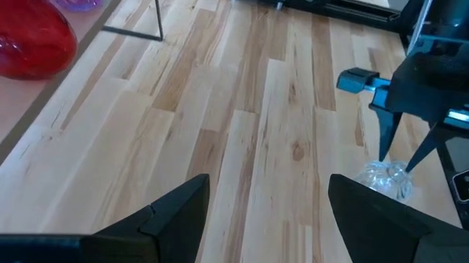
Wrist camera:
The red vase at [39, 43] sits 21.0 centimeters from the gripper's fingertips.
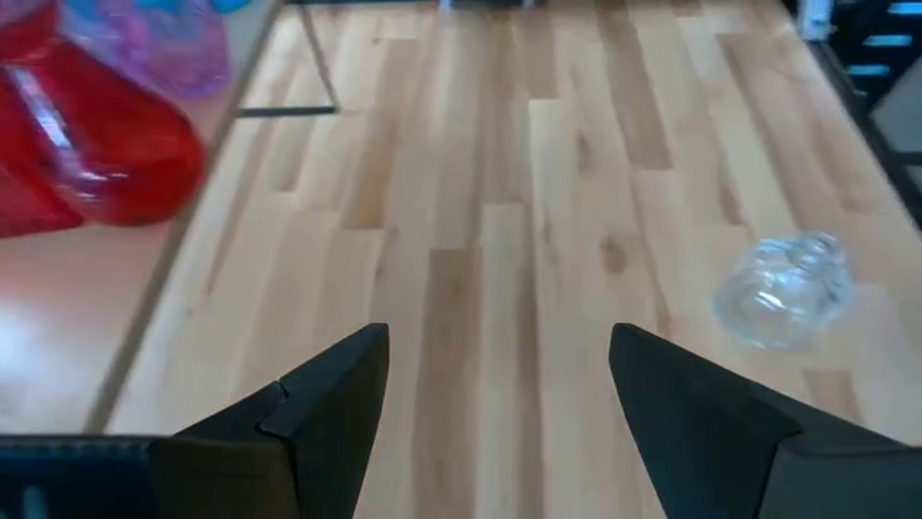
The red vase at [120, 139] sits 20.3 centimeters from the gripper's fingertips.
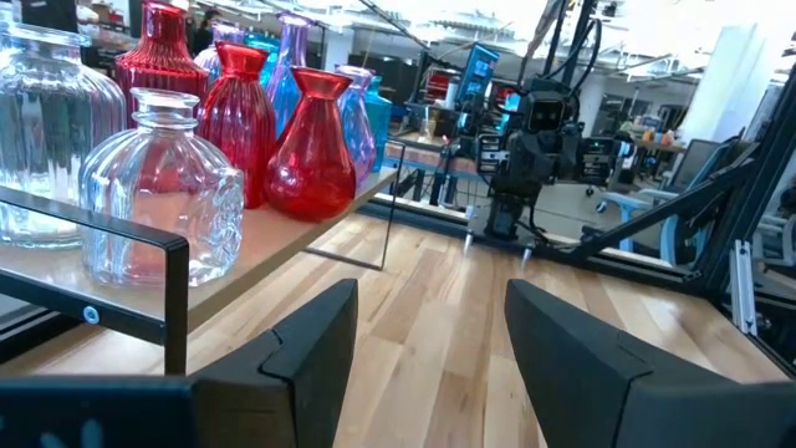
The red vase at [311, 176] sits 19.0 centimeters from the gripper's fingertips.
